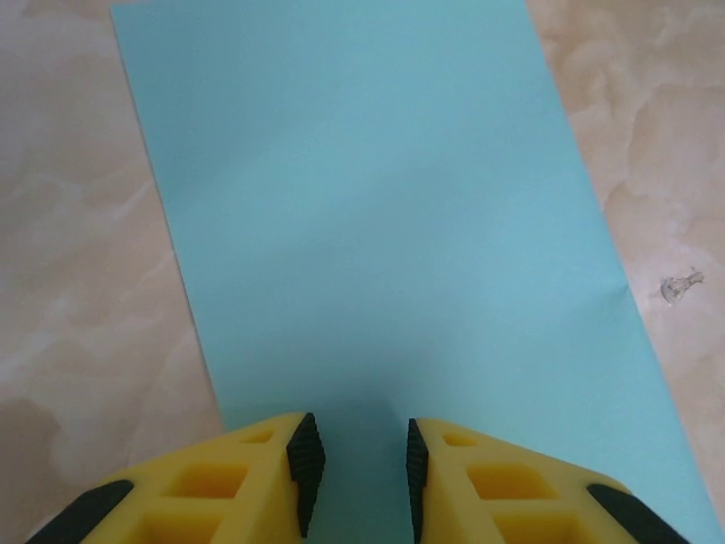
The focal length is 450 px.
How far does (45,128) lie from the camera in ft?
0.30

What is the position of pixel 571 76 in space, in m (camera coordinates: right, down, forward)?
(0.057, -0.053, 0.117)

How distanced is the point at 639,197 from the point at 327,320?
0.09 meters

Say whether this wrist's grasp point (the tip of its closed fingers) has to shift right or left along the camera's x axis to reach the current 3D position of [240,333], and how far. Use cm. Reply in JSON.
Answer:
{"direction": "left", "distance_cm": 2.5}

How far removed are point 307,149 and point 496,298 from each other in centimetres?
5.6

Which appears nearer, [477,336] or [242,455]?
[242,455]

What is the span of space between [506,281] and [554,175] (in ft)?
0.10

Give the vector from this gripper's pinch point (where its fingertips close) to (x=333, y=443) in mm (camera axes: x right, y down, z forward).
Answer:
(-5, 1, 1)

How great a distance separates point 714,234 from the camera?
120 millimetres

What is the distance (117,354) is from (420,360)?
0.06 meters

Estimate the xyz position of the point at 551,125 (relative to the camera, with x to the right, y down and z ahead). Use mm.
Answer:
(50, -39, 114)

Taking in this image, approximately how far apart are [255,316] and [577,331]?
3.04 inches

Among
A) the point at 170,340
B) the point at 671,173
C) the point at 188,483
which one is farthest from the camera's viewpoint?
the point at 671,173

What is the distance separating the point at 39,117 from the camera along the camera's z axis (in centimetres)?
9.1

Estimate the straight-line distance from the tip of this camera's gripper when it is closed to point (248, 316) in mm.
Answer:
35

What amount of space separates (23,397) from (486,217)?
105 mm

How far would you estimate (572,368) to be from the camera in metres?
0.11

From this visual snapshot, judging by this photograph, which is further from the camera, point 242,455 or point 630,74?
point 630,74

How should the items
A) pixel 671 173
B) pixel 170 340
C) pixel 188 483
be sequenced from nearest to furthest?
1. pixel 188 483
2. pixel 170 340
3. pixel 671 173

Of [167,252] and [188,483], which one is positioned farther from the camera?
[167,252]

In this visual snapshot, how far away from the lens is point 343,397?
9.6 centimetres

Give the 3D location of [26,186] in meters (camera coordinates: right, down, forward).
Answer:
(-0.066, -0.018, 0.089)

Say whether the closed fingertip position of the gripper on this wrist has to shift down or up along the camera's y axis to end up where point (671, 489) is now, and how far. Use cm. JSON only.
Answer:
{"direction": "down", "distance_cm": 1.8}

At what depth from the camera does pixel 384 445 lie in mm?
97

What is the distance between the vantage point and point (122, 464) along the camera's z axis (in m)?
0.09

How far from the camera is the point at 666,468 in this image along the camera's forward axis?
0.359 ft

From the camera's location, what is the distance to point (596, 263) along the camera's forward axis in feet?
0.37
